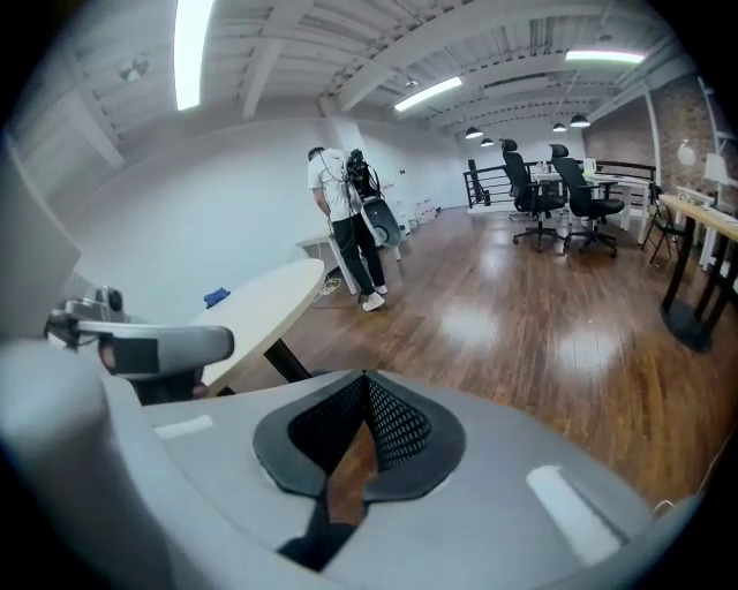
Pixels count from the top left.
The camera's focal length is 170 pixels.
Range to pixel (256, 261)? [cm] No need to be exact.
roughly 182 cm

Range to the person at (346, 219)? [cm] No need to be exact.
roughly 127 cm

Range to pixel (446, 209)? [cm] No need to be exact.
roughly 426 cm

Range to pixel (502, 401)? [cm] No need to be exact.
roughly 57 cm

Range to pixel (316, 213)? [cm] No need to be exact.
roughly 222 cm

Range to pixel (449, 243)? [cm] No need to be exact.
roughly 219 cm

